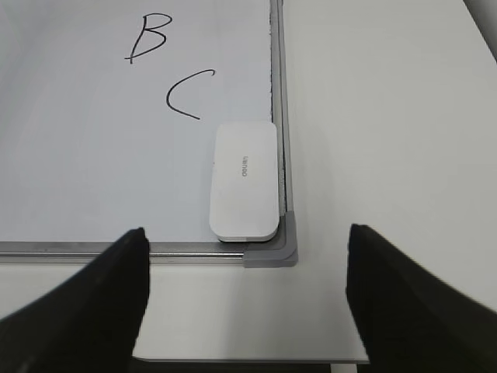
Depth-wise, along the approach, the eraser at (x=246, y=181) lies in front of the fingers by 8.4 inches.
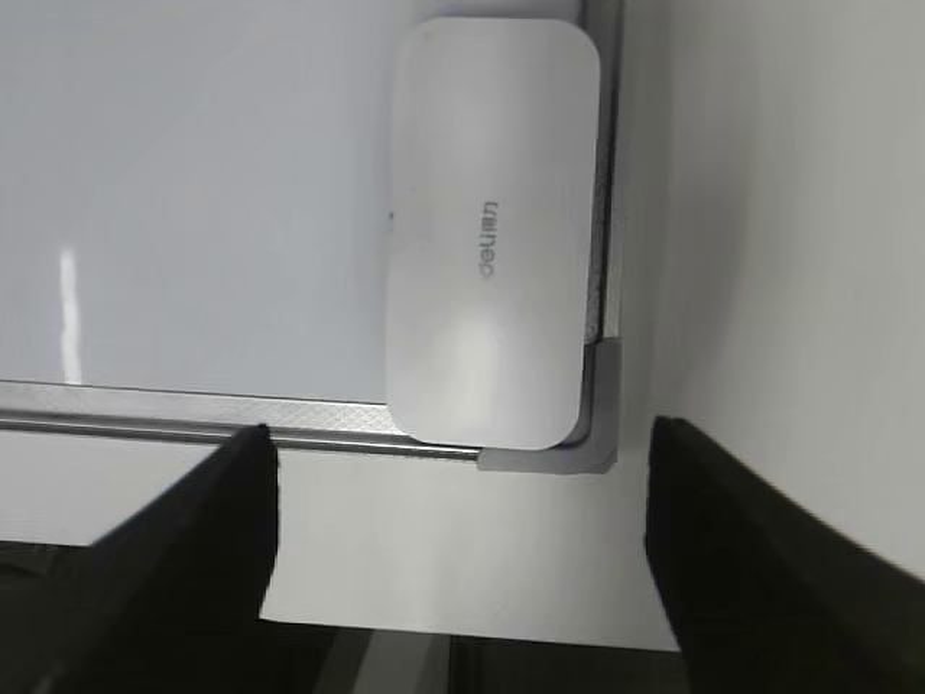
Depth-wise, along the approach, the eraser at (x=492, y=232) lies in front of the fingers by 4.4 inches.
